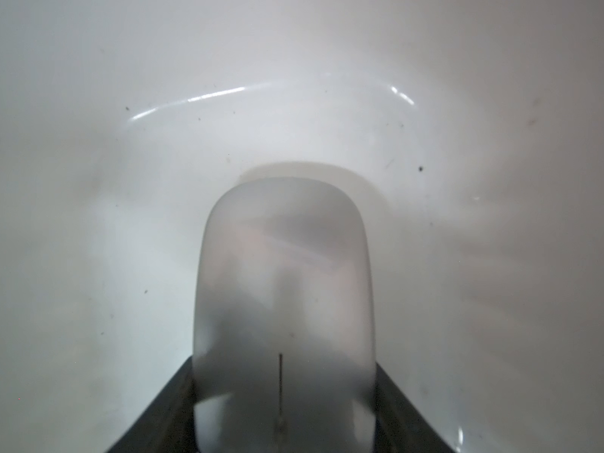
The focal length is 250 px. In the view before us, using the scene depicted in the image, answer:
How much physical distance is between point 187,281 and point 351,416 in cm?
7.5

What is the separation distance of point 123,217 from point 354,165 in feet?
0.32

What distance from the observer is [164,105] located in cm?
9.9

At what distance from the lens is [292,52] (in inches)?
3.86

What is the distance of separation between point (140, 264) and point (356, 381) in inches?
3.63

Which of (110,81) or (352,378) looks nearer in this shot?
(352,378)

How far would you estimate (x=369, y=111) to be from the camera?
99mm

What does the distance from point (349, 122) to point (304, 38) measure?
35mm

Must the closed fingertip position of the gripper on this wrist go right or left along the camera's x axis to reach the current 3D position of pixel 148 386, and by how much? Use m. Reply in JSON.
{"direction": "left", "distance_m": 0.059}

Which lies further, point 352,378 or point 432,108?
point 432,108

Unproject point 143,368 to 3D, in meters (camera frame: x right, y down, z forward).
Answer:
(-0.069, 0.057, 0.105)

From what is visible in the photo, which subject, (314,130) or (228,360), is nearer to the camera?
(228,360)

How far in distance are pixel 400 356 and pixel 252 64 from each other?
0.12 m

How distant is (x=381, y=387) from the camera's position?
0.241ft

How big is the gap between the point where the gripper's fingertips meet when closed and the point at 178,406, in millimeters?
43

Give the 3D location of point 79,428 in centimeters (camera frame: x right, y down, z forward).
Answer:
(-9.9, 8.4, 10.6)

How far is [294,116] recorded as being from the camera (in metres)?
0.10

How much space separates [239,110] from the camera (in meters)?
0.10

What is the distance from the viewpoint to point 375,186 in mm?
101

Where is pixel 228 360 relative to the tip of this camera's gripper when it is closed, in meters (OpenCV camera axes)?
(-0.013, -0.014, -0.025)

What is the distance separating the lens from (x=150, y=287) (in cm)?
10.3

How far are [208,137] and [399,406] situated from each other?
104 mm

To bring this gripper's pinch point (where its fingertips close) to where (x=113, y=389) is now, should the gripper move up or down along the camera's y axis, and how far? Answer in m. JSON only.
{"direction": "down", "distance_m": 0.017}

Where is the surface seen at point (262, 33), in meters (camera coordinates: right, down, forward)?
(-0.016, -0.071, 0.097)

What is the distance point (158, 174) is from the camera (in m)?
0.10
